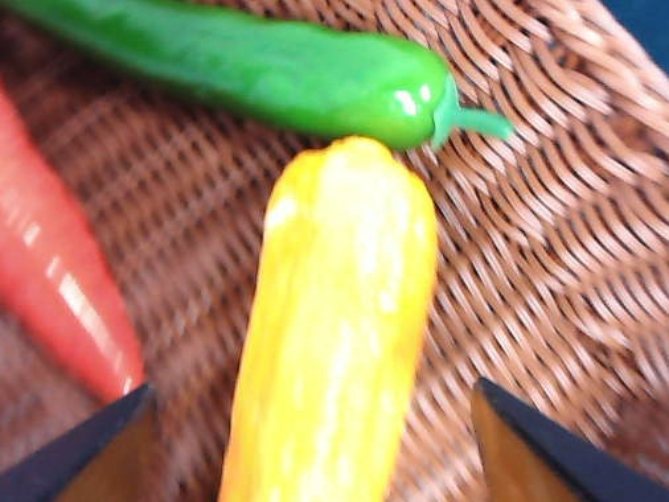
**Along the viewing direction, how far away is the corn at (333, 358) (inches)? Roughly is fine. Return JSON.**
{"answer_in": 6}

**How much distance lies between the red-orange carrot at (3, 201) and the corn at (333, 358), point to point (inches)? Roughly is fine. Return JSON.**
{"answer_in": 4}

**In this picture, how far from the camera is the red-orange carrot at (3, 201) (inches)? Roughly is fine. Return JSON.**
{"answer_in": 6}

